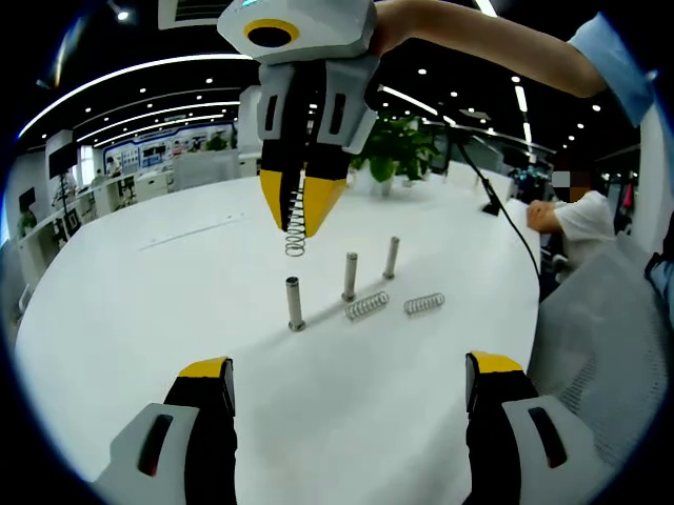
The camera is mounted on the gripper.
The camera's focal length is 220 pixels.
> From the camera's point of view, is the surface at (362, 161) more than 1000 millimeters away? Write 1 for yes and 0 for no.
0
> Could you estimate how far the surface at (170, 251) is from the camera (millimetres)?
The surface at (170, 251) has a depth from the camera of 328 millimeters.
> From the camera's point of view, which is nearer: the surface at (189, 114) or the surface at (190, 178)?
Out of the surface at (189, 114) and the surface at (190, 178), closest to the camera is the surface at (190, 178).
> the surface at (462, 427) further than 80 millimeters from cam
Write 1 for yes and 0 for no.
1
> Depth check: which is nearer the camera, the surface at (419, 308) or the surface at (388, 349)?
Of the two, the surface at (419, 308) and the surface at (388, 349), the one nearest the camera is the surface at (388, 349).
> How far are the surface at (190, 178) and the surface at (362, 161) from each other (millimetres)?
Going straight from the surface at (190, 178) to the surface at (362, 161) covers 1060 millimeters.
